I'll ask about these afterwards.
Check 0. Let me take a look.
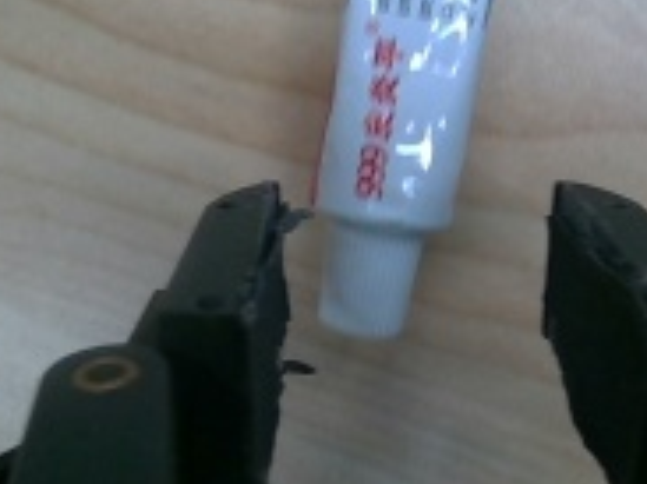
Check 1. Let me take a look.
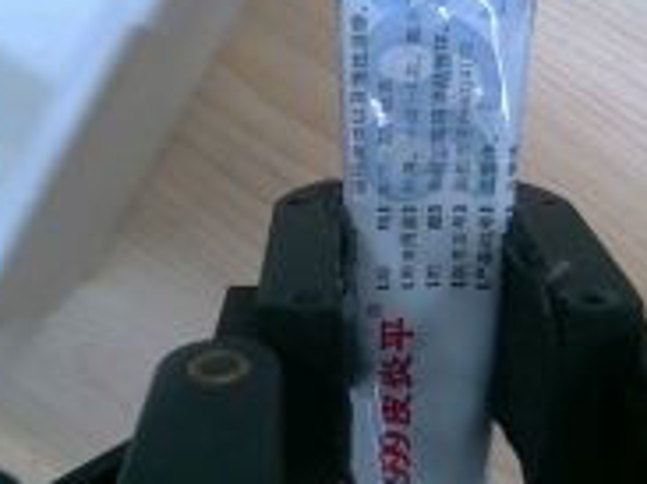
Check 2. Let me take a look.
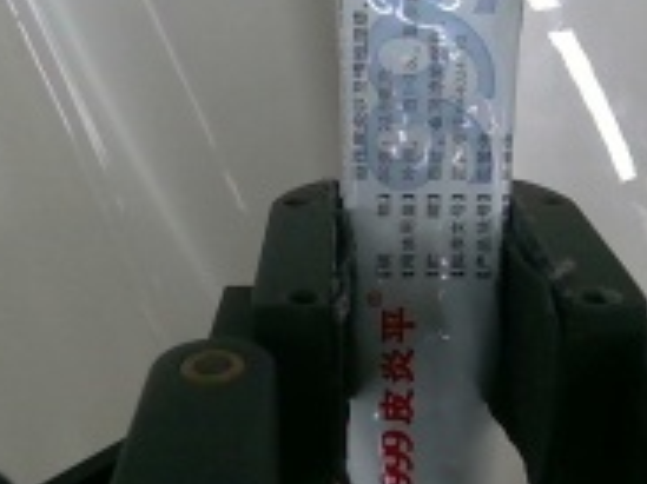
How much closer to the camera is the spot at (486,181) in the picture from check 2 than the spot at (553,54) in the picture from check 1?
15.6 cm
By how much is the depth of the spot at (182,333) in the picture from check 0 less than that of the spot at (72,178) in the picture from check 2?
9.8 cm
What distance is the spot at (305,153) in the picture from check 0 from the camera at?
12.7 cm
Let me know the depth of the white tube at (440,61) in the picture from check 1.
8.2 cm
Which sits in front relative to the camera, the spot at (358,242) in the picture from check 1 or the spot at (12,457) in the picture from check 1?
the spot at (358,242) in the picture from check 1
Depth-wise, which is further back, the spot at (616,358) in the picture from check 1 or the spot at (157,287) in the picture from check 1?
the spot at (157,287) in the picture from check 1
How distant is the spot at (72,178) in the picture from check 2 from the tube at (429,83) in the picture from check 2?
11.0 cm
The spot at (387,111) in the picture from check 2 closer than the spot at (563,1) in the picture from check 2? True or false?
true
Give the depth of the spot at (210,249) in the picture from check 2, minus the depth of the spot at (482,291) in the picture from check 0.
4.1 cm
